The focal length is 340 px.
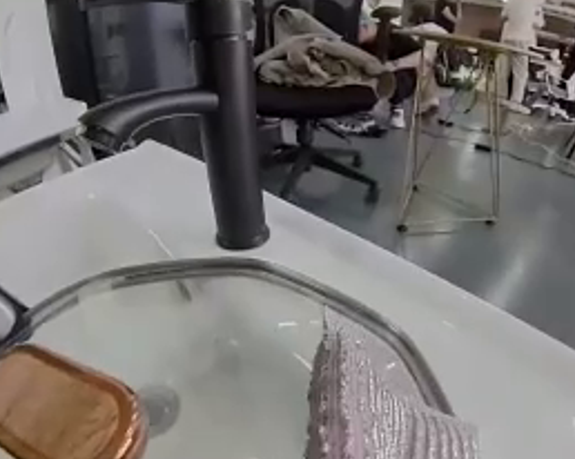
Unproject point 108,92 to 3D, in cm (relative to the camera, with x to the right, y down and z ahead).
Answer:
(-78.5, -60.1, 142.6)

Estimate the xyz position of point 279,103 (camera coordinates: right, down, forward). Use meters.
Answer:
(-0.037, -0.456, 1.230)

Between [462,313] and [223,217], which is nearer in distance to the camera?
[462,313]

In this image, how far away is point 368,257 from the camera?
24.6 cm

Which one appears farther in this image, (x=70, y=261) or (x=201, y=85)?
(x=70, y=261)

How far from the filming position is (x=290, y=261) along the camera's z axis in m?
0.256

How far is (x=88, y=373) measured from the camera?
0.098m

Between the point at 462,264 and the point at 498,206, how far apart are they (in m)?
0.568

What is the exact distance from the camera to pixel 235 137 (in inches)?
9.30

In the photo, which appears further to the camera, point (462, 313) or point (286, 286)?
point (286, 286)

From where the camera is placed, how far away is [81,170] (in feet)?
1.637

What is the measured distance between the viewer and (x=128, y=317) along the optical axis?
0.727ft

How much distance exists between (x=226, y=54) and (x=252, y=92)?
0.102ft

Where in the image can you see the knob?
[56, 413]

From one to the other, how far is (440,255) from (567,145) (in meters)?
2.153

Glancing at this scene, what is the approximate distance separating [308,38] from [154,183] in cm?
110.0

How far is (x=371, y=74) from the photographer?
3.777 feet

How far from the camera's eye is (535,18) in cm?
306.7

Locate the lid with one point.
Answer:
(232, 350)
